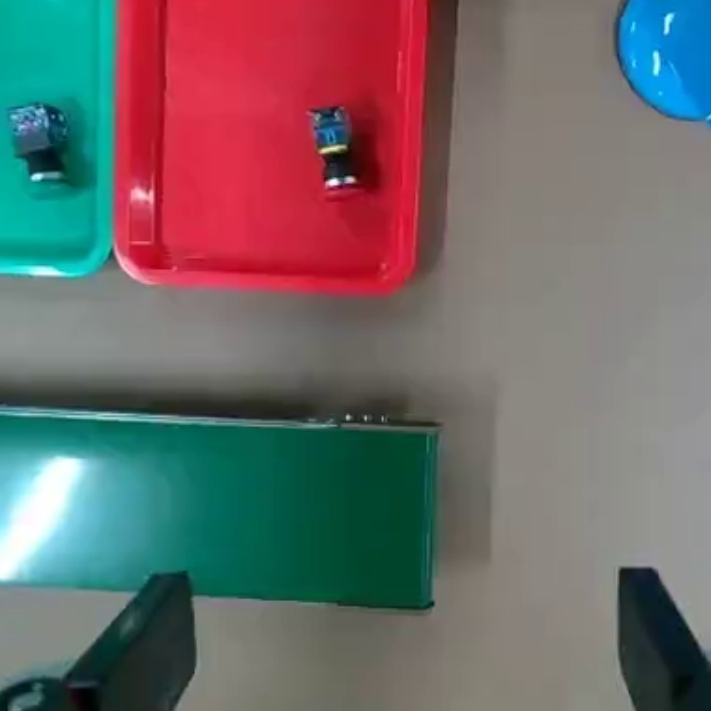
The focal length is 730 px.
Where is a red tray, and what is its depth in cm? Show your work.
Location: (272, 6)
Edges: (119, 85), (422, 95)
Size in the image = √((422 - 119)² + (95 - 85)²) = 303 px
Physical size ≈ 25.9 cm
Distance = focal length · physical size / size in the image = 730 · 25.9 / 303 = 62.4 cm
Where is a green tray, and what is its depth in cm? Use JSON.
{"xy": [60, 498], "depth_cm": 60.3}
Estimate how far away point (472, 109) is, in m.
0.637
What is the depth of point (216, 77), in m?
0.639
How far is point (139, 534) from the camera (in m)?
0.604
